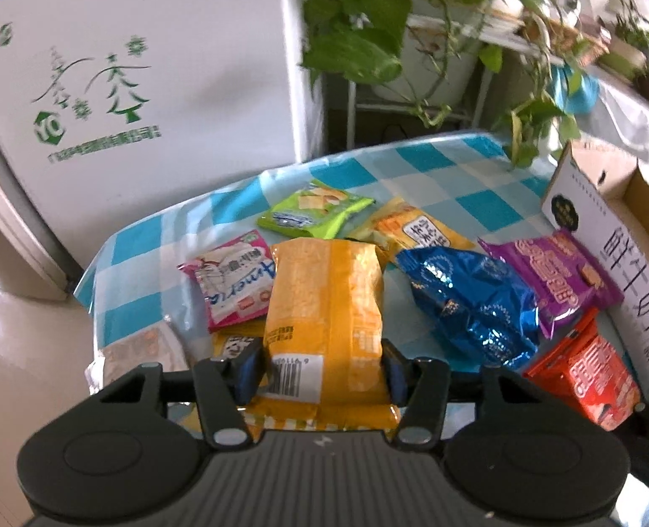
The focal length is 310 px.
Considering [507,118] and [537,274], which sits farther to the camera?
[507,118]

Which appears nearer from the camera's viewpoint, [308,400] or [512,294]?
[308,400]

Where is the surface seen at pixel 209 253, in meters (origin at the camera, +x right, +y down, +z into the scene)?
(-0.088, -0.008, 0.230)

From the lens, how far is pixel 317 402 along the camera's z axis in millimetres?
111

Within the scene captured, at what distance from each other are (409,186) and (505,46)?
193mm

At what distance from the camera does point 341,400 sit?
0.110m

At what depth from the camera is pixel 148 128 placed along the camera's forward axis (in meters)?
0.287

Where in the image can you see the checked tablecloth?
[410,168]

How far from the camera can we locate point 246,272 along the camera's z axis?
21.4 centimetres

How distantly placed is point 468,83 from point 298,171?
0.418m

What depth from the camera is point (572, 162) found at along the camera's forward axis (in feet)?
0.680

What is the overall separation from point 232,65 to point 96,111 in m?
0.182

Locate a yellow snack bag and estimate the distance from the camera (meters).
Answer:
(326, 299), 0.132 meters

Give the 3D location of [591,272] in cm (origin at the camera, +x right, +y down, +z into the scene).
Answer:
(20.8, 0.5, 17.8)

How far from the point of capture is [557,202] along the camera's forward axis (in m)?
0.240

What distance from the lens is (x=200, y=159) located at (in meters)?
0.323

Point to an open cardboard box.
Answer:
[596, 207]

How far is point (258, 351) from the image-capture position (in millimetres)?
121

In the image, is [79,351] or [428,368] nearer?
[428,368]

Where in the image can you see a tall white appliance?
(136,93)

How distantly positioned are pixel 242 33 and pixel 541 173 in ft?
1.246
